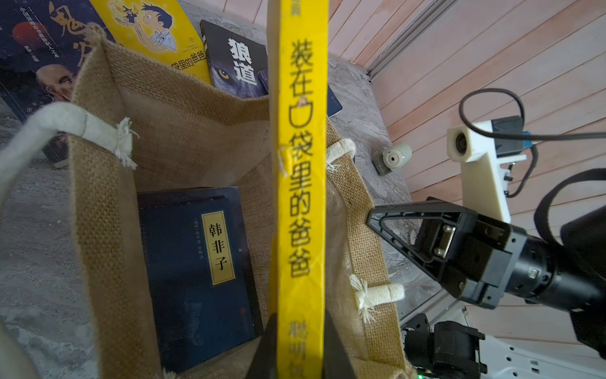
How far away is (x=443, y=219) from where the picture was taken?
215mm

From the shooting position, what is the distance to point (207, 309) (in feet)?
0.995

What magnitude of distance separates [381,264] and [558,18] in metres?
0.715

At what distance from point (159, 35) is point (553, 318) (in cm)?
101.2

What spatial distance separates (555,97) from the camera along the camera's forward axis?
1.775ft

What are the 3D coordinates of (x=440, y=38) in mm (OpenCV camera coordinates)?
(409, -419, 694)

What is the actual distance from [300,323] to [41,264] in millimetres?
339

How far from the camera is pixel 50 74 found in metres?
0.290

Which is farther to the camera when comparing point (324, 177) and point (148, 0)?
point (148, 0)

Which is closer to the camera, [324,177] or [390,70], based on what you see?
[324,177]

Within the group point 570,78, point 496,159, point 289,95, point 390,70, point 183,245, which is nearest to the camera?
point 289,95

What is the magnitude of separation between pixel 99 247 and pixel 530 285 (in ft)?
1.029

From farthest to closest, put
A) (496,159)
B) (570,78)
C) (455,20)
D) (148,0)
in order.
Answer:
(455,20) > (570,78) > (148,0) > (496,159)

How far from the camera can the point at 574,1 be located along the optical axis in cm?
50.5

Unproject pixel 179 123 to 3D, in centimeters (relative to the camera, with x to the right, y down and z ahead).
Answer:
(-11.0, -5.4, 20.4)

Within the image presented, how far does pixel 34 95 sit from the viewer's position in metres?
0.277

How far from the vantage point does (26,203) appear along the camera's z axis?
0.833 feet

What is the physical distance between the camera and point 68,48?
30.7cm

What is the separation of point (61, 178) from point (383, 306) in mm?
389

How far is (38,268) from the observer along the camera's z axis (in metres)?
0.244

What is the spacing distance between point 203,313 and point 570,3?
0.902m

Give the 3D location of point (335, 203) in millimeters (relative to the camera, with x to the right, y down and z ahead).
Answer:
(33, 13, 239)

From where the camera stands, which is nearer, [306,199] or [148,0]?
[306,199]
